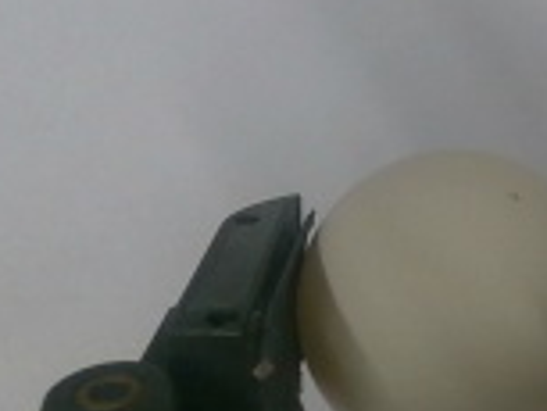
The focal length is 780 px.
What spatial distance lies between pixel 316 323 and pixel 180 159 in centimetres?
11.2

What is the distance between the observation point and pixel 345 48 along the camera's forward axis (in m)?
0.198

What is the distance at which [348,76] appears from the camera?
0.196 meters

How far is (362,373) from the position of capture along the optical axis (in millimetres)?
82

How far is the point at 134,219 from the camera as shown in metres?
0.189

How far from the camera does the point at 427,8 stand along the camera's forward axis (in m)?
0.200

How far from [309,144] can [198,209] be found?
1.22 inches

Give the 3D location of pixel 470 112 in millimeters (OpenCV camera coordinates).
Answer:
(50, -23, 192)

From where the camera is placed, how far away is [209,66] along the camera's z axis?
7.82 inches

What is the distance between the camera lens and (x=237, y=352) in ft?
0.232

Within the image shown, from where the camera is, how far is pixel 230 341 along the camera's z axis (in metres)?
0.071

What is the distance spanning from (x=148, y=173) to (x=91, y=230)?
0.019m

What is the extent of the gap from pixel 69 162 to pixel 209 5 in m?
0.053

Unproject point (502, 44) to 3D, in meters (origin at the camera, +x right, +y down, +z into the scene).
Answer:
(0.059, -0.042, 0.196)

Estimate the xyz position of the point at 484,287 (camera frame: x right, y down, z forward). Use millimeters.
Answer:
(20, 8, 70)

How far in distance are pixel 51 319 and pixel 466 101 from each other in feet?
0.367

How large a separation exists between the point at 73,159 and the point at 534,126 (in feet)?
0.372

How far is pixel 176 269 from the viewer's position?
185 millimetres
